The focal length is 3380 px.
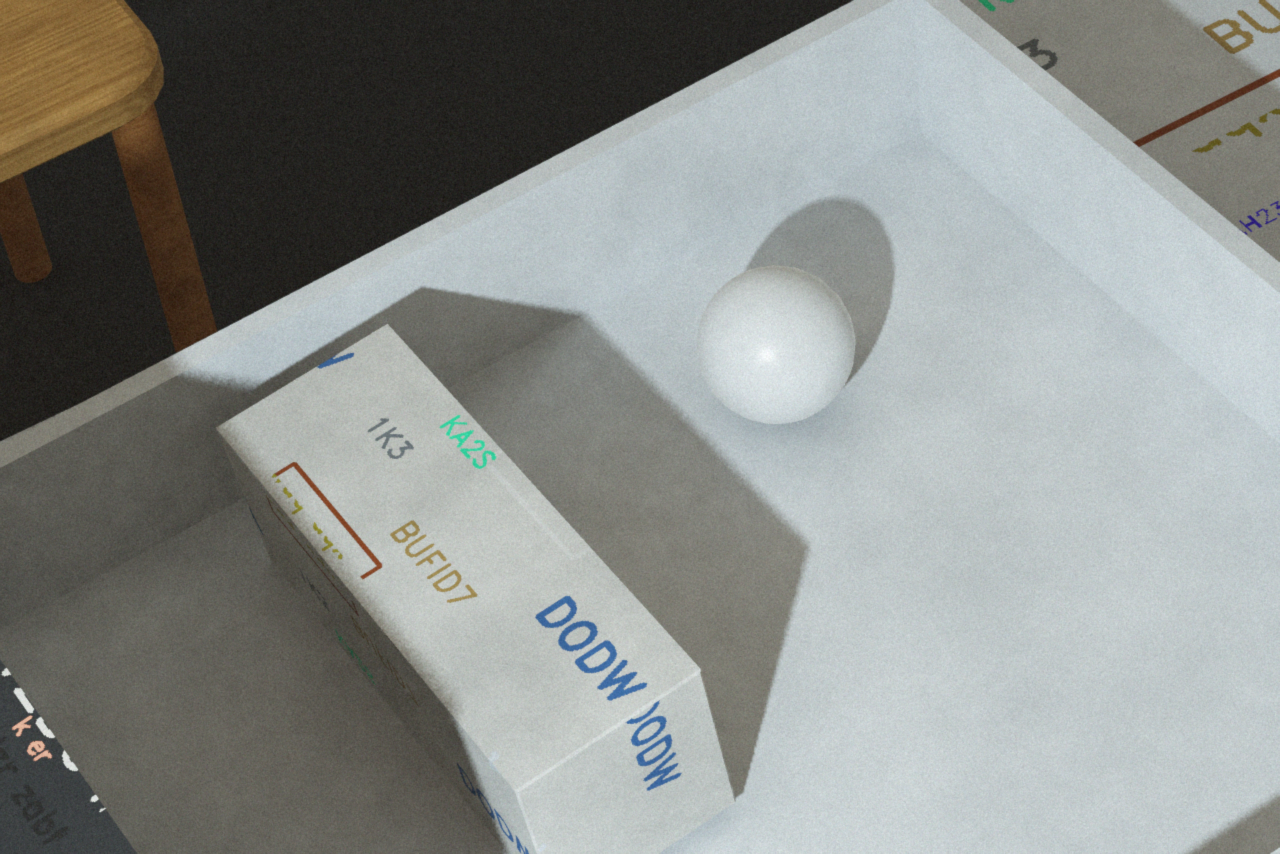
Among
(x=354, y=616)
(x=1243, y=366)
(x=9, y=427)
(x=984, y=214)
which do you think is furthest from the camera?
(x=9, y=427)

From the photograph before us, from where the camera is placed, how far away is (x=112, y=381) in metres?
2.39

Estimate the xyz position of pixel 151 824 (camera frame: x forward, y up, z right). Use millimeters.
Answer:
(1127, -133, -163)

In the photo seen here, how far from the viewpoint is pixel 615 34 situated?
259.4 cm

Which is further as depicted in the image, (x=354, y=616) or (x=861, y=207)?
(x=861, y=207)

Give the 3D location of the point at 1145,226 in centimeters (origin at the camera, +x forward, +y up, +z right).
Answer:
(119.8, 7.1, 17.9)

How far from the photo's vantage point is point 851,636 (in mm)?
1151

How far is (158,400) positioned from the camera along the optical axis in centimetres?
117.0

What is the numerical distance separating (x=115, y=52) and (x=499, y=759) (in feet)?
3.19

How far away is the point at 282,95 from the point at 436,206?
0.18m

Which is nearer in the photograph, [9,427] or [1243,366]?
[1243,366]

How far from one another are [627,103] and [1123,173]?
4.481 feet

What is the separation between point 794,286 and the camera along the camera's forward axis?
119.0 cm

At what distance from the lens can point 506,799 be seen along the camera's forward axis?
41.31 inches

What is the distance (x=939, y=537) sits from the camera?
117.7 cm

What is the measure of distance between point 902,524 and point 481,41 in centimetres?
147.6

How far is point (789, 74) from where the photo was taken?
4.118ft
